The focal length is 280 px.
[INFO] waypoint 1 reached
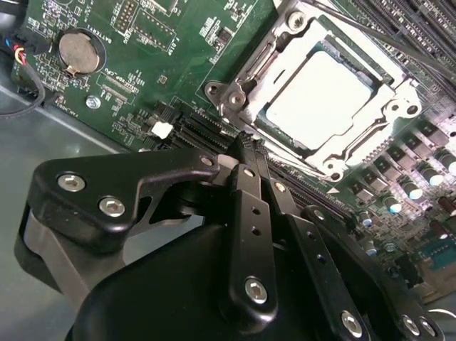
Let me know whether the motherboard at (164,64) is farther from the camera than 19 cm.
No
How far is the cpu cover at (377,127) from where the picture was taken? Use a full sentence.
The cpu cover at (377,127) sits 15.6 cm from the camera.
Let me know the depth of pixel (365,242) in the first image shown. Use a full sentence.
Pixel (365,242) in the first image shown lies at roughly 21.0 cm from the camera.
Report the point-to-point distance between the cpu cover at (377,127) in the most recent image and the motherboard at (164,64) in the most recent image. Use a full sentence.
The cpu cover at (377,127) in the most recent image and the motherboard at (164,64) in the most recent image sit about 12.1 cm from each other.
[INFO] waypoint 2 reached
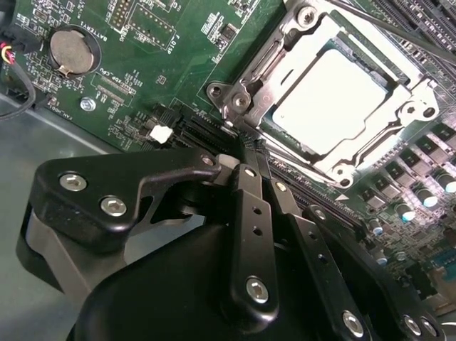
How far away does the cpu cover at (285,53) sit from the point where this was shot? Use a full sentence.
From the viewpoint of this photo, the cpu cover at (285,53) is 12.5 cm away.
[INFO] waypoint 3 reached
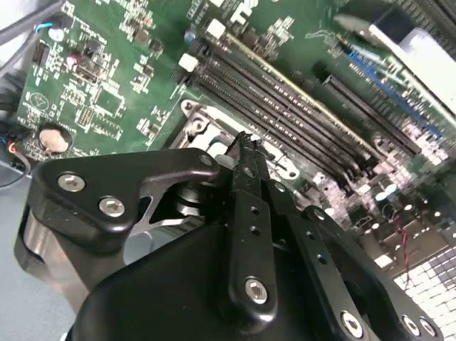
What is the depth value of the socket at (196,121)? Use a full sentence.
The socket at (196,121) appears at a camera distance of 18.6 cm.
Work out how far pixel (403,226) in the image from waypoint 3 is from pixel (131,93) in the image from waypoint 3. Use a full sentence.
The distance from pixel (403,226) in the image from waypoint 3 to pixel (131,93) in the image from waypoint 3 is 23.1 cm.
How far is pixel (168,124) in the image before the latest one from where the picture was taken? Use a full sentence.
The camera sees pixel (168,124) in the image before the latest one at a depth of 14.1 cm.
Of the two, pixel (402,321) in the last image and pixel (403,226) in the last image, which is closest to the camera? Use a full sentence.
The nearer to the camera, of pixel (402,321) in the last image and pixel (403,226) in the last image, is pixel (402,321) in the last image.
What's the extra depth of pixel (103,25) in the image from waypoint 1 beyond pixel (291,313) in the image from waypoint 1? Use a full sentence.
How much farther pixel (103,25) in the image from waypoint 1 is than pixel (291,313) in the image from waypoint 1 from the camera: 7.0 cm.
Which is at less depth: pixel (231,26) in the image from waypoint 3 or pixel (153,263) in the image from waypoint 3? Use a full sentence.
When pixel (231,26) in the image from waypoint 3 and pixel (153,263) in the image from waypoint 3 are compared by distance to the camera, the closer is pixel (153,263) in the image from waypoint 3.
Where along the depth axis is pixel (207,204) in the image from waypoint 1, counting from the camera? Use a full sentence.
The estimated depth of pixel (207,204) in the image from waypoint 1 from the camera is 11.2 cm.
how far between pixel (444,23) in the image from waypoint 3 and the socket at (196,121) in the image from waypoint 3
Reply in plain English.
Straight-line distance, pixel (444,23) in the image from waypoint 3 to the socket at (196,121) in the image from waypoint 3: 15.1 cm.
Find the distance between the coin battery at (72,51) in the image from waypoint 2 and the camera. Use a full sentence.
Looking through the camera, the coin battery at (72,51) in the image from waypoint 2 is about 13.1 cm away.
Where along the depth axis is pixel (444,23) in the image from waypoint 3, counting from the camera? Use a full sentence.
The camera is separated from pixel (444,23) in the image from waypoint 3 by 15.3 cm.
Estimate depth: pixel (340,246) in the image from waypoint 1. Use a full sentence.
The distance between the camera and pixel (340,246) in the image from waypoint 1 comes out to 10.3 cm.
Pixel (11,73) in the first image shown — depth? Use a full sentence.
Pixel (11,73) in the first image shown has a depth from the camera of 15.8 cm.
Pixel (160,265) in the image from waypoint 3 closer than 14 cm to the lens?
Yes
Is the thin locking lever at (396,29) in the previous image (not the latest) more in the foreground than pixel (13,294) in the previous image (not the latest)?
Yes
